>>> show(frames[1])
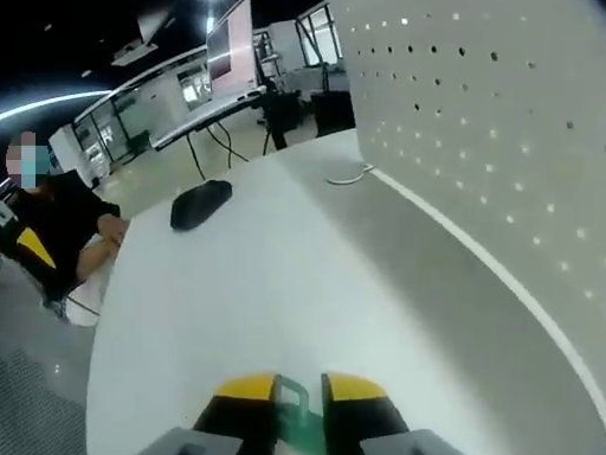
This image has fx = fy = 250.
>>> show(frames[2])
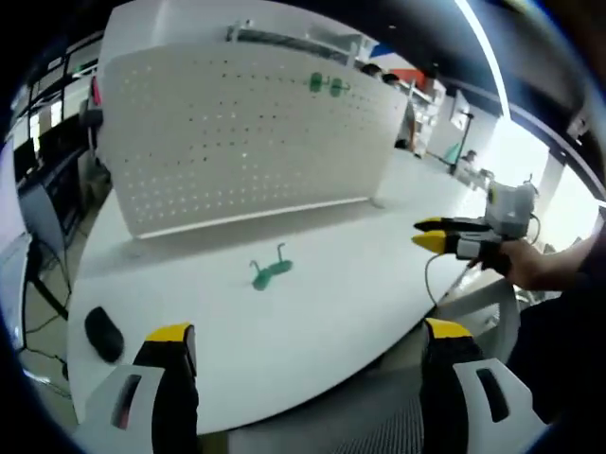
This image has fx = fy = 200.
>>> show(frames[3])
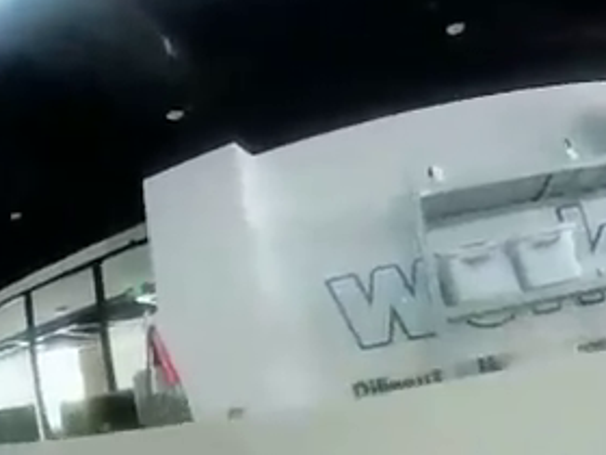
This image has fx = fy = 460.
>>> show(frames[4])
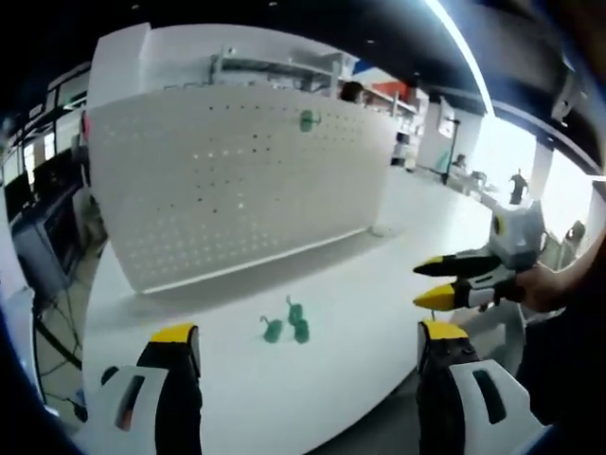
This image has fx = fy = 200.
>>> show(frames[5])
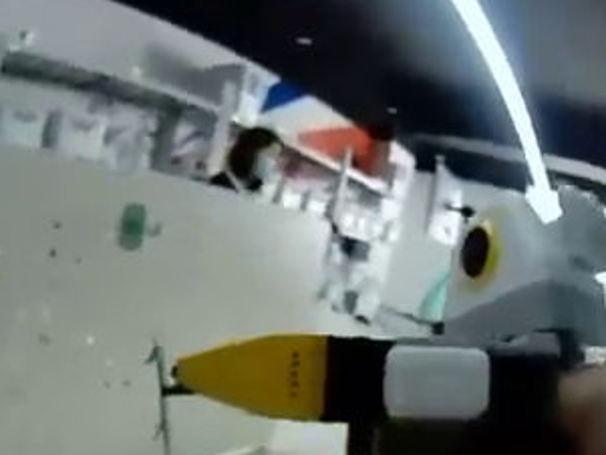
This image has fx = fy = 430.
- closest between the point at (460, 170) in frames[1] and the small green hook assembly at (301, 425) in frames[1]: the small green hook assembly at (301, 425) in frames[1]
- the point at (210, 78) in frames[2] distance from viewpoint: 9 inches
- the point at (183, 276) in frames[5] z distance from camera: 17 inches
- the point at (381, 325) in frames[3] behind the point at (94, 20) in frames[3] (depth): 29 inches
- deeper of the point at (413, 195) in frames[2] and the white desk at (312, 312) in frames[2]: the point at (413, 195) in frames[2]
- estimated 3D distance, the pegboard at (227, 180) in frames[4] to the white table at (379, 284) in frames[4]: 15 inches
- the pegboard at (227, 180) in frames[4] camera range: 13 inches
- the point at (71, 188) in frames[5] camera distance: 13 inches
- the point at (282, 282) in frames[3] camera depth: 110 inches
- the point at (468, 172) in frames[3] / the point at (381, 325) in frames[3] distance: 42 inches
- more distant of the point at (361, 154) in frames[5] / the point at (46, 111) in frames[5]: the point at (361, 154) in frames[5]
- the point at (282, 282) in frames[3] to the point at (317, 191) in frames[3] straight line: 24 inches
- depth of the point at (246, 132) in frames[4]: 12 inches
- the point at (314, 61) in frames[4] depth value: 92 inches
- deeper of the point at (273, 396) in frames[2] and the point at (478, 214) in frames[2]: the point at (478, 214) in frames[2]
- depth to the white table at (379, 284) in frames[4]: 17 inches
